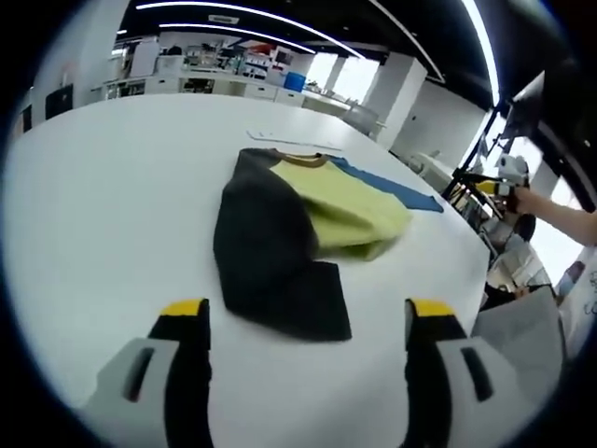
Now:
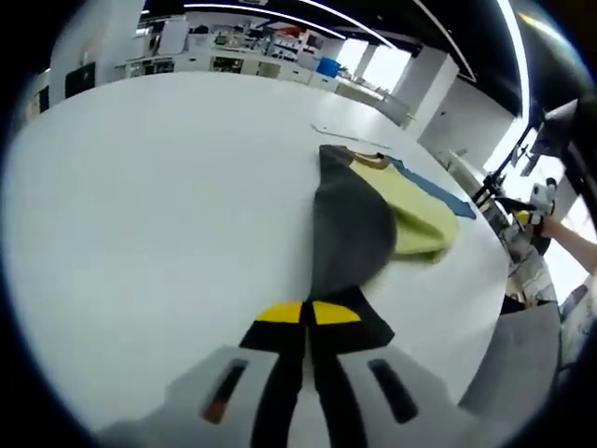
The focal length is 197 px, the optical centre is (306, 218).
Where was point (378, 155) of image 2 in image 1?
[317, 155]
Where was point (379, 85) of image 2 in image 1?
[348, 96]
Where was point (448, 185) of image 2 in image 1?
[406, 180]
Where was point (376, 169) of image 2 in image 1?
[308, 167]
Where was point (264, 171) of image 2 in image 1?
[182, 176]
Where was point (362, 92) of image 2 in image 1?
[330, 105]
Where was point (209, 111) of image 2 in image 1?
[154, 129]
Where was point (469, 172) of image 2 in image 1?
[442, 171]
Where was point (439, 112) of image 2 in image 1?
[410, 117]
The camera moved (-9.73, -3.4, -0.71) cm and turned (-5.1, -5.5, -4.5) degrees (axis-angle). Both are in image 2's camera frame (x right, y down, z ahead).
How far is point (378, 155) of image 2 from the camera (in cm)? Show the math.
Match in image 1: (317, 155)
Lens distortion: too large to triangulate
Depth by eye ~ 44.1 cm
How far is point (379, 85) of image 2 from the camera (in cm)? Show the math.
Match in image 1: (348, 96)
Lens distortion: too large to triangulate
Depth by eye ~ 448.3 cm
